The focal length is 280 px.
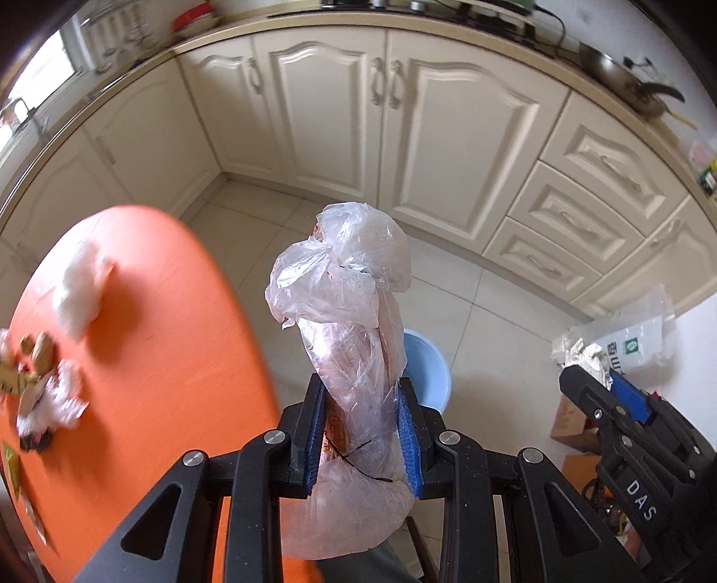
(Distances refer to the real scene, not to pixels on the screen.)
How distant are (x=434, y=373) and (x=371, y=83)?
0.789 meters

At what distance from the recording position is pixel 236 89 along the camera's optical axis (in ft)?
2.300

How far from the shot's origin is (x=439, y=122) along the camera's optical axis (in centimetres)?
60.9

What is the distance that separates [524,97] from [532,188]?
10.91 inches

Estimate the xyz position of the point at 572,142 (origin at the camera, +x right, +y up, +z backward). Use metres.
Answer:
(0.517, 0.414, -0.445)

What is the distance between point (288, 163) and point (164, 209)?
1.961 ft

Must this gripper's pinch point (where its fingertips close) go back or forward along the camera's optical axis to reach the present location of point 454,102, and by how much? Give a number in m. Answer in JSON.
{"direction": "forward", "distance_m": 0.402}

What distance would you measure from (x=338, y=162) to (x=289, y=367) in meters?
0.733

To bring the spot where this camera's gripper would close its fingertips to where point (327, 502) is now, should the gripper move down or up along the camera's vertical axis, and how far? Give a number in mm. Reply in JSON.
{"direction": "down", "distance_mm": 40}

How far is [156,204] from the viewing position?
3.023 ft

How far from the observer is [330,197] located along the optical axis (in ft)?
3.650

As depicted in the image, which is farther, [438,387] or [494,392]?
[494,392]

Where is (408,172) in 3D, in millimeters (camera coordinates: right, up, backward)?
(157, 453, -825)

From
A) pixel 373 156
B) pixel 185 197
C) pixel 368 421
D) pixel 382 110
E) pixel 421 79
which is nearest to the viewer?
pixel 368 421

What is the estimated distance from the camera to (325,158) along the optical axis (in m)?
0.909

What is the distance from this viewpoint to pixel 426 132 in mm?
655

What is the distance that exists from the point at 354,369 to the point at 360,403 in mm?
14

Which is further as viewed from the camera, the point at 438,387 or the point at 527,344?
the point at 527,344

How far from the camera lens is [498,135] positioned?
0.555m

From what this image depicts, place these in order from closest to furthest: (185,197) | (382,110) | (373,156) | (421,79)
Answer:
(421,79) → (382,110) → (373,156) → (185,197)

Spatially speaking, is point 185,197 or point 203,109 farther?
point 185,197

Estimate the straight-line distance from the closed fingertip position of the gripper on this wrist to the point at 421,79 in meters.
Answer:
0.735

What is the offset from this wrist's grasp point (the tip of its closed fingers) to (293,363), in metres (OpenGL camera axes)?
(-0.219, -0.131, -0.793)

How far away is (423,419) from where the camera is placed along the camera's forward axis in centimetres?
8.8

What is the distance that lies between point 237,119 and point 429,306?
105.3cm

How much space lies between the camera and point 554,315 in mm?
996

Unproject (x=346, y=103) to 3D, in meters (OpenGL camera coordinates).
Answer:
(-0.037, 0.614, -0.664)
